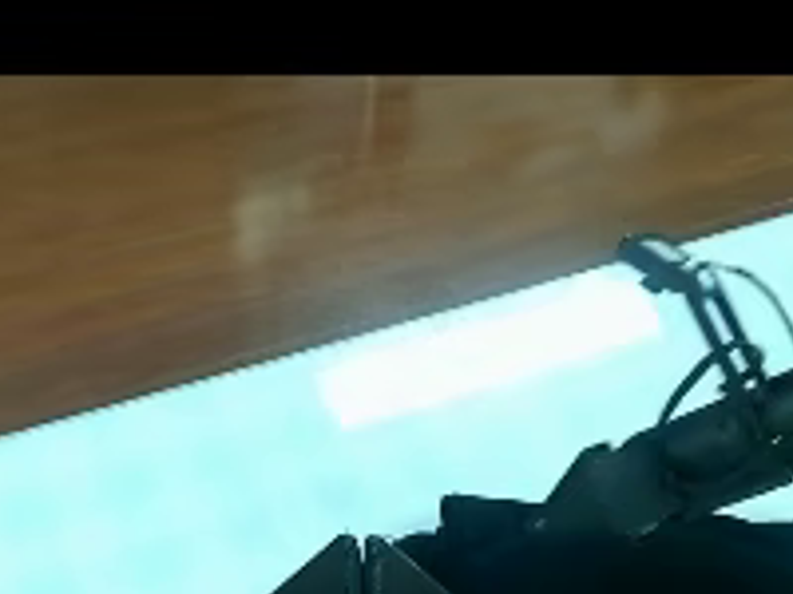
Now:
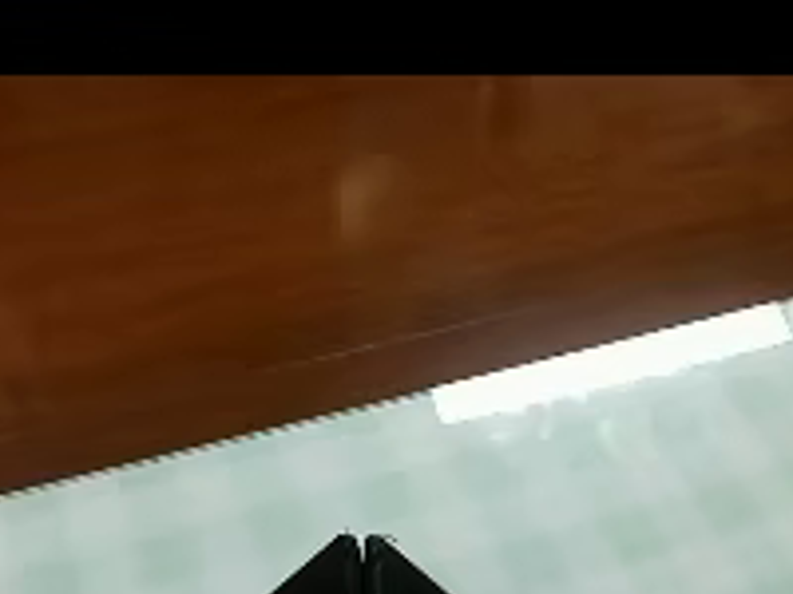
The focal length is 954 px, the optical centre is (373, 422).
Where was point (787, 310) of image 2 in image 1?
[572, 284]
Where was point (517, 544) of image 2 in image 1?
[337, 484]
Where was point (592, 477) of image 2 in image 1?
[402, 426]
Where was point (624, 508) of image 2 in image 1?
[428, 450]
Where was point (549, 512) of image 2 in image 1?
[364, 457]
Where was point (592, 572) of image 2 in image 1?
[400, 503]
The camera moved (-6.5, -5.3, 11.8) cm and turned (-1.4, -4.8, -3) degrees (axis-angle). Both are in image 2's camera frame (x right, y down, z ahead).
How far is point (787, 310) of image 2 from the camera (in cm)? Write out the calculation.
Same point in image 1: (572, 284)
Lens distortion: small
With the camera's turn undone = (572, 284) rotated by (1.4, 4.8, 3) degrees = (666, 270)
Parallax in x = 666 − 787 = -121 px
Pixels from centre = 666 − 373 = 293 px
Depth = (focal length × move right − pixels from centre × move ahead) / parallax = (954 × (-6.5) − 293 × 11.8) / (-121) = (-6201 − 3457.4) / (-121) = -9658.4 / (-121) = 79.8 cm
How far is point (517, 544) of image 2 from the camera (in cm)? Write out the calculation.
Same point in image 1: (337, 484)
Lens distortion: small
With the camera's turn undone = (337, 484) rotated by (1.4, 4.8, 3) degrees = (414, 461)
Parallax in x = 414 − 517 = -103 px
Pixels from centre = 414 − 373 = 41 px
Depth = (focal length × move right − pixels from centre × move ahead) / parallax = (954 × (-6.5) − 41 × 11.8) / (-103) = (-6201 − 483.8) / (-103) = -6684.8 / (-103) = 64.9 cm
